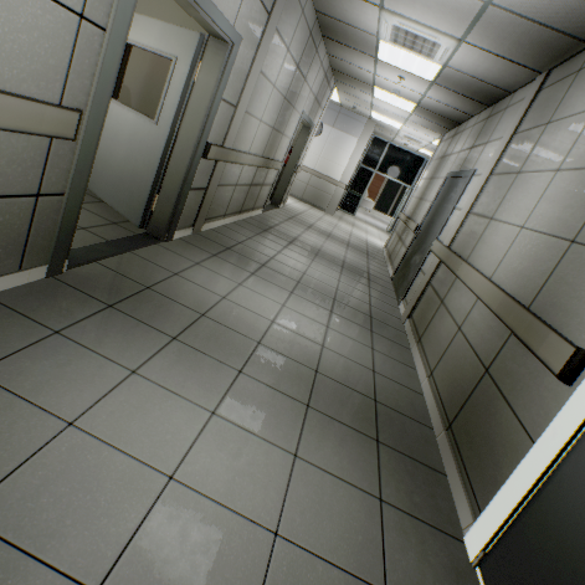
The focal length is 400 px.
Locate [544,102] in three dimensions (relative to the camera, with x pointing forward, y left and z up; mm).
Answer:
(4047, -2575, 1951)

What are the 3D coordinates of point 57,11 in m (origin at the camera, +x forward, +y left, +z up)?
(1.86, 1.14, 1.37)

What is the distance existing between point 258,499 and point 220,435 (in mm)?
388

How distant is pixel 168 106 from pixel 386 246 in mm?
7844

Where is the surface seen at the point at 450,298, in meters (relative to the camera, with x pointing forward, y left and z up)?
(4.11, -1.61, -0.06)

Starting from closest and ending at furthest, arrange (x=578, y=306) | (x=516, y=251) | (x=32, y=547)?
1. (x=32, y=547)
2. (x=578, y=306)
3. (x=516, y=251)

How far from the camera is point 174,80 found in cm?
385

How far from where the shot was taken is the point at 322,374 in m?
3.12

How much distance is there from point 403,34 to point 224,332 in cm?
438

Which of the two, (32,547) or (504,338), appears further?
(504,338)

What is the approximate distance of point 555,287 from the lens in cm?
242

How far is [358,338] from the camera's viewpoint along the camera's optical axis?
4147 millimetres

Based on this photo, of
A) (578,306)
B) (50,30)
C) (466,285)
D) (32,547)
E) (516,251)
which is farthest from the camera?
(466,285)

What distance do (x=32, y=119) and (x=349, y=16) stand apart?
4.77 metres

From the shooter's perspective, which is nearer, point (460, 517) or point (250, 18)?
point (460, 517)

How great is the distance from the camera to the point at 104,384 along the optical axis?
2.04 metres

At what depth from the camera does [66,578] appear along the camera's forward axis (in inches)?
49.2

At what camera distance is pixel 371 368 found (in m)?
3.62

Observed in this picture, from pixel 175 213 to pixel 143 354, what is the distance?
7.27ft

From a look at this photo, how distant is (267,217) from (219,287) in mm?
4640

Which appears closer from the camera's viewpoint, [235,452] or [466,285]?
[235,452]

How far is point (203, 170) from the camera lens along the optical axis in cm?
444

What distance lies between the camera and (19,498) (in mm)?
1388
